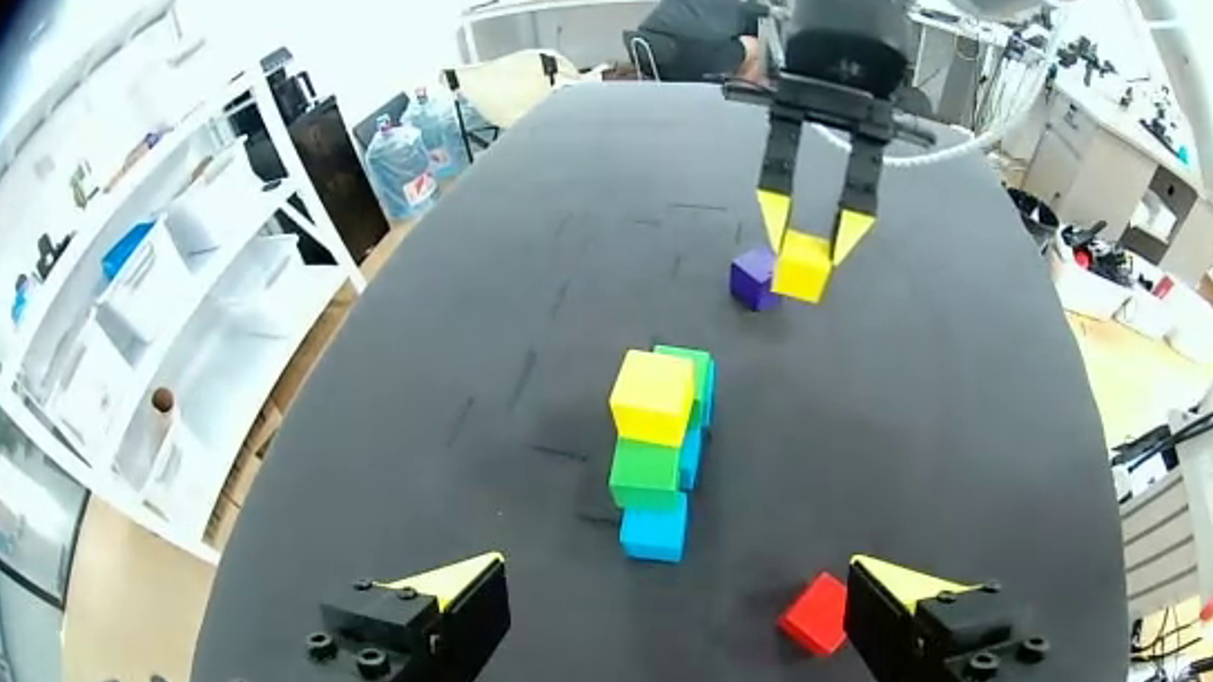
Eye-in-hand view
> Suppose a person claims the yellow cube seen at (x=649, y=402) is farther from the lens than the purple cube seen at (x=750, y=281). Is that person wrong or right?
wrong
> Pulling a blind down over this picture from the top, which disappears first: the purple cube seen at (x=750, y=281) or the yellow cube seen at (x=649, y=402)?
the purple cube
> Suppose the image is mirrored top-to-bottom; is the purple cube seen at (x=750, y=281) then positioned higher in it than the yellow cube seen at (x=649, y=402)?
no
